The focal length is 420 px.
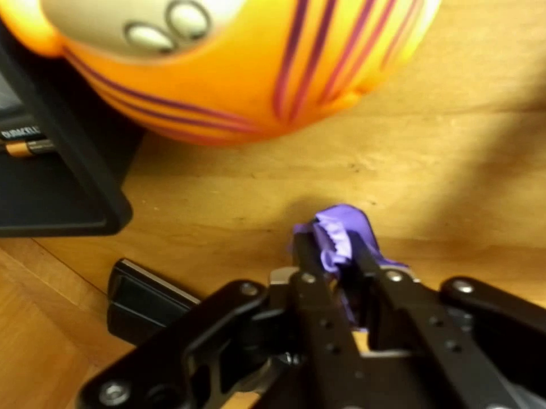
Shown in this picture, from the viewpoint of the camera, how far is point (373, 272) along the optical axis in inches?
5.29

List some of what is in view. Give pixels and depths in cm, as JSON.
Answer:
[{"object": "black tray", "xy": [76, 165], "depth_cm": 12.4}]

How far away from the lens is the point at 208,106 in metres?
0.084

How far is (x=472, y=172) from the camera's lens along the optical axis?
0.145m

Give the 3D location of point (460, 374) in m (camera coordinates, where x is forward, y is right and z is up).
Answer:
(0.081, 0.036, -0.032)

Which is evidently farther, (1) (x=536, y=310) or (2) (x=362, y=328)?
(2) (x=362, y=328)

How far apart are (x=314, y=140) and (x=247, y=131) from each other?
64 millimetres

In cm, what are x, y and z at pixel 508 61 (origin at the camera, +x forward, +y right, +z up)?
(11.6, 6.3, 3.9)

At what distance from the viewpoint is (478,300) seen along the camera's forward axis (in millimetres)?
116

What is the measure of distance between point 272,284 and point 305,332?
0.126ft

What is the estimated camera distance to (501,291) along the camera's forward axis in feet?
0.400

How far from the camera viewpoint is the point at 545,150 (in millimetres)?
132

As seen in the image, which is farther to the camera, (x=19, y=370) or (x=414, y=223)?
(x=19, y=370)

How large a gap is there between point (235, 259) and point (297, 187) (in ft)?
0.235

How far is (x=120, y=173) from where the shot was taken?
148 millimetres

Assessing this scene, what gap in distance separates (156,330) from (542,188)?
209mm

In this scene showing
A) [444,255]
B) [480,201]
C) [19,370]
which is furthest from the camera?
[19,370]

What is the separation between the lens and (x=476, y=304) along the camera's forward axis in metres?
0.115
